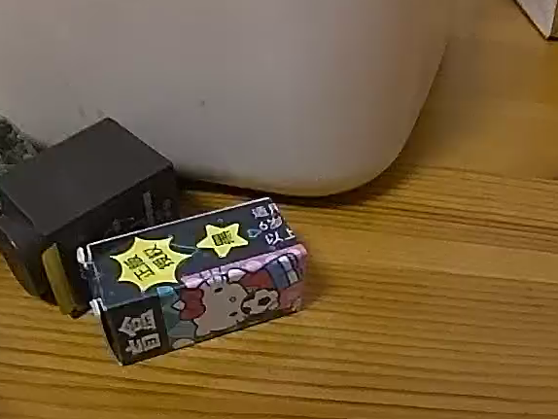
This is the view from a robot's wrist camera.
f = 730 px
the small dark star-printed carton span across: 30 mm
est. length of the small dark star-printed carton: 51 mm
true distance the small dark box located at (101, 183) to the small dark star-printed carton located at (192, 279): 37 mm
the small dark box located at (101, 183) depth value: 176 mm
